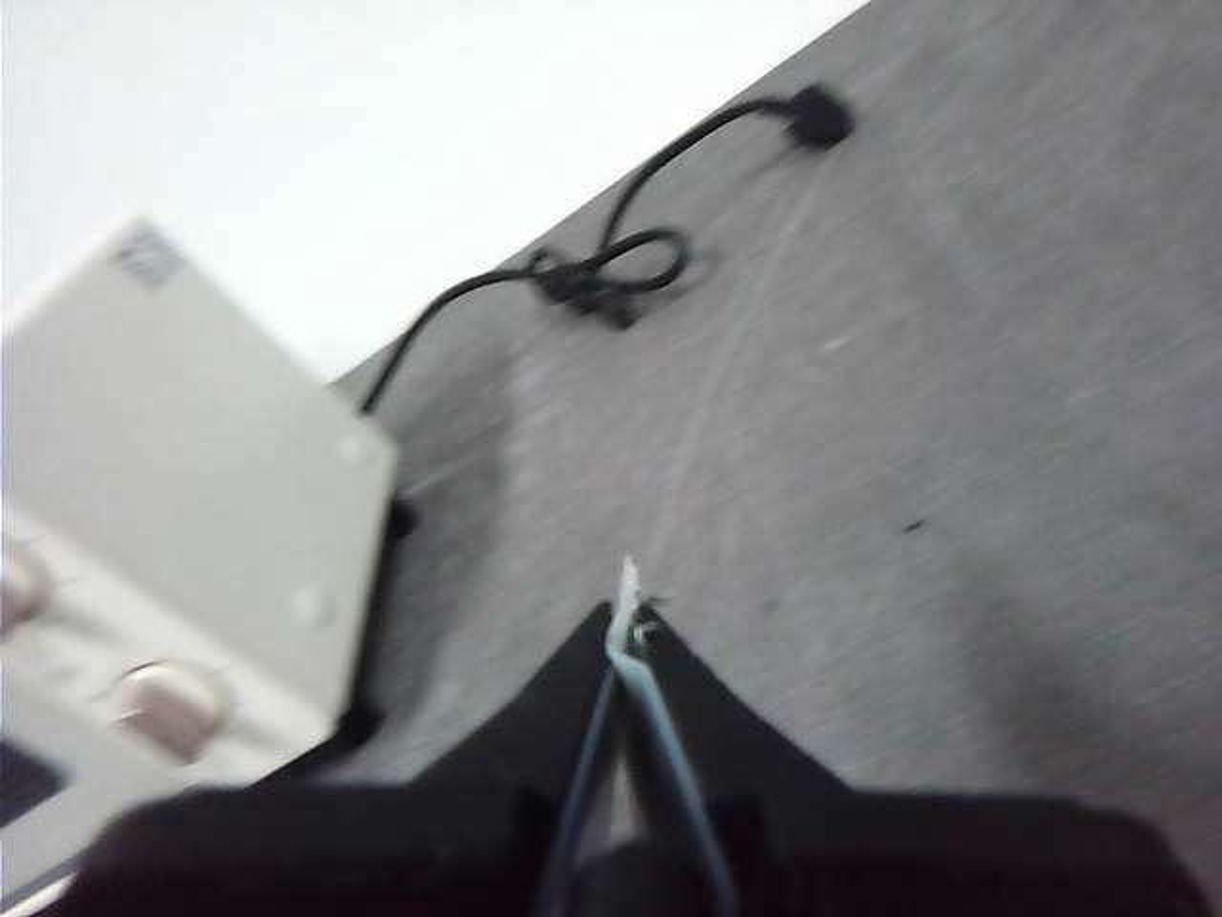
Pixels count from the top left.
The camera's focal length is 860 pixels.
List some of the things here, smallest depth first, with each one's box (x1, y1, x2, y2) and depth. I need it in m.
- white electronic device: [0, 222, 395, 911], 0.321 m
- black power cable: [361, 84, 853, 413], 0.516 m

